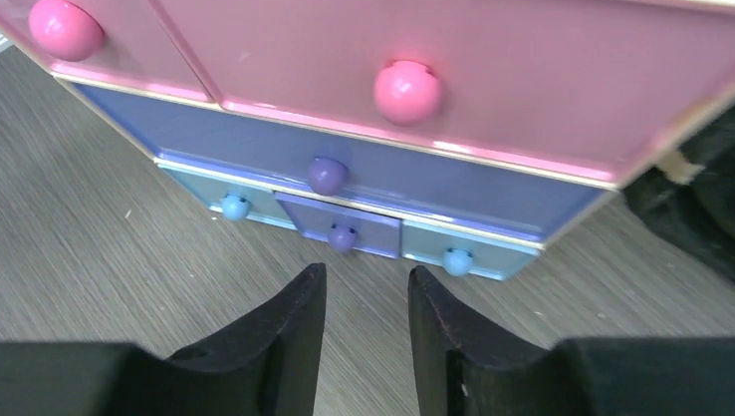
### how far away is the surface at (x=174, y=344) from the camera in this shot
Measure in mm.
It's 297 millimeters away.

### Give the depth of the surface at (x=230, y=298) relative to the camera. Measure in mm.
Somewhere near 306 millimeters.

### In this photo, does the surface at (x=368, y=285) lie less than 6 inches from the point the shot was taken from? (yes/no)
No

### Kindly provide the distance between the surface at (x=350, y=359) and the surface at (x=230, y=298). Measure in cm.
My estimate is 9.6 centimeters.

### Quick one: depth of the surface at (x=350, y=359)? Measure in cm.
About 28.7 centimeters.

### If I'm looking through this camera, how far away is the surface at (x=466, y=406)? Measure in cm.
About 6.1 centimeters from the camera.

